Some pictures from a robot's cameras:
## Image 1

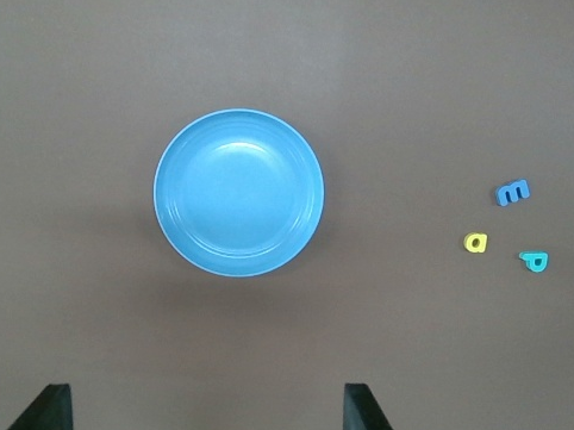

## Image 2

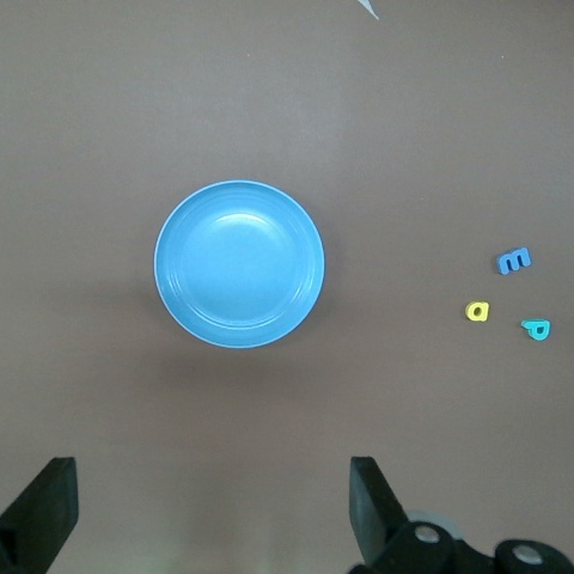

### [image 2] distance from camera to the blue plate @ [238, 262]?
I'd estimate 55.2 cm.

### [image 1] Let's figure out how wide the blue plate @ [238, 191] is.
About 19.8 cm.

